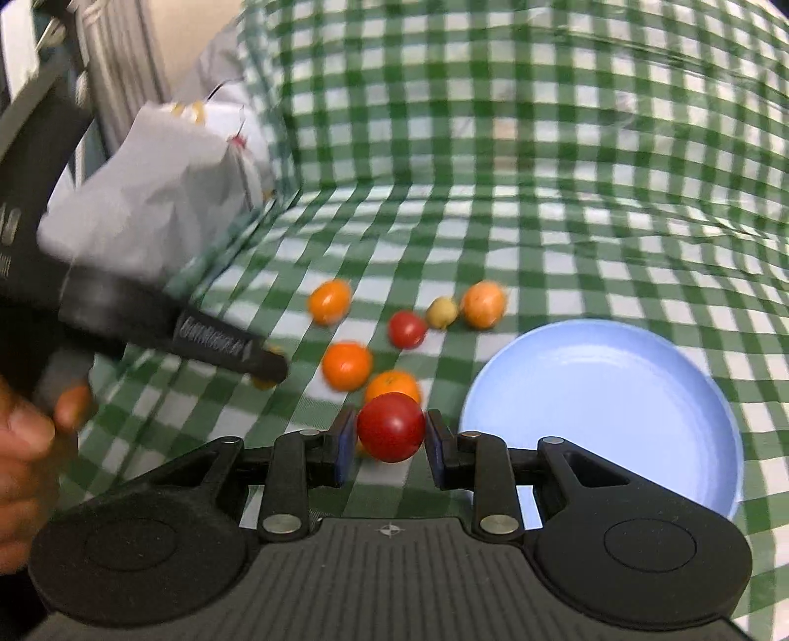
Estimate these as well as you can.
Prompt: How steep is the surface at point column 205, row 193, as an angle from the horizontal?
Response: about 84 degrees

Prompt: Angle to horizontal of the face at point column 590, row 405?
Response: about 6 degrees

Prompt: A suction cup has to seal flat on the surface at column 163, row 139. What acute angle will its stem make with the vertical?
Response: about 37 degrees

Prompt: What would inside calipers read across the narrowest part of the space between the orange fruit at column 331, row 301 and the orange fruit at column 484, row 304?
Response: about 98 millimeters

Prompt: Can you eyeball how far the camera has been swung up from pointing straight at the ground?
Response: about 48 degrees

